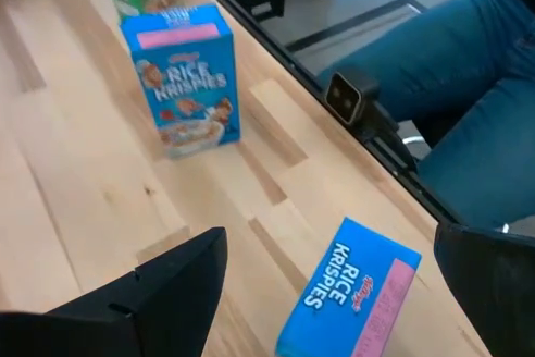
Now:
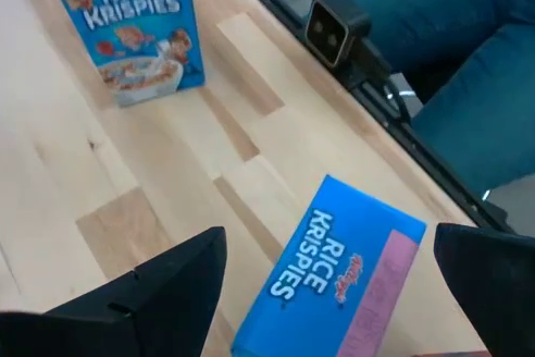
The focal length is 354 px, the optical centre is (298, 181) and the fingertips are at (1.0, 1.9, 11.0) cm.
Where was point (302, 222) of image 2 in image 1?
[327, 252]
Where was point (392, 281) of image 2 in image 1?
[395, 297]
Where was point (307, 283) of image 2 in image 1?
[332, 297]
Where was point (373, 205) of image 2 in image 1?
[381, 240]
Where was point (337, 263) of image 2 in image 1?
[354, 283]
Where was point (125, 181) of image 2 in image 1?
[174, 221]
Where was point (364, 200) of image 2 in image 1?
[375, 237]
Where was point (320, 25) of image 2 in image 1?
[337, 91]
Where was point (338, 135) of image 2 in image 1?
[354, 182]
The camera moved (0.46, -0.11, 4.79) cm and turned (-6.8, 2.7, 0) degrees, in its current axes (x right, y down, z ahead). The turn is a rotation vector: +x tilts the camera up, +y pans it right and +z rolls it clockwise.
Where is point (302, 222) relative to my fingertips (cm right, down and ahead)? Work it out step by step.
In image 1: (327, 252)
Lens distortion: small
Without the rotation = (327, 252) rotated by (6.8, -2.7, 0) degrees = (310, 209)
Parallax in y = 209 - 222 = -13 px
Pixels from centre = 209 - 181 = 28 px
Depth = (focal length × move down - pixels from centre × move ahead) / parallax = (354 × (-0.11) - 28 × 4.79) / (-13) = (-38.94 - 134.12) / (-13) = -173.06 / (-13) = 13.3 cm
Right of the camera = (x - centre x) × depth / focal length = (302 - 298) × 13.3 / 354 = 0.2 cm
Down from the camera = (y - centre y) × depth / focal length = (222 - 181) × 13.3 / 354 = 1.5 cm
Offset = (right, down, depth) - fingertips = (0.2, 1.5, 13.3) - (1.0, 1.9, 11.0) = (-0.8, -0.4, 2.3) cm
If I closed now, would that point be between the fingertips? no
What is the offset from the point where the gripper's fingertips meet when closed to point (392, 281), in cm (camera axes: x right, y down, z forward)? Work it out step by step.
In image 1: (395, 297)
Lens distortion: small
Without the rotation = (395, 297) rotated by (6.8, -2.7, 0) degrees = (375, 251)
Parallax in y = 251 - 281 = -30 px
Pixels from centre = 251 - 181 = 70 px
Depth = (focal length × move down - pixels from centre × move ahead) / parallax = (354 × (-0.11) - 70 × 4.79) / (-30) = (-38.94 - 335.3) / (-30) = -374.24 / (-30) = 12.5 cm
Right of the camera = (x - centre x) × depth / focal length = (392 - 298) × 12.5 / 354 = 3.3 cm
Down from the camera = (y - centre y) × depth / focal length = (281 - 181) × 12.5 / 354 = 3.5 cm
Offset = (right, down, depth) - fingertips = (3.3, 3.5, 12.5) - (1.0, 1.9, 11.0) = (2.3, 1.6, 1.5) cm
If I closed now, would that point be between the fingertips? no
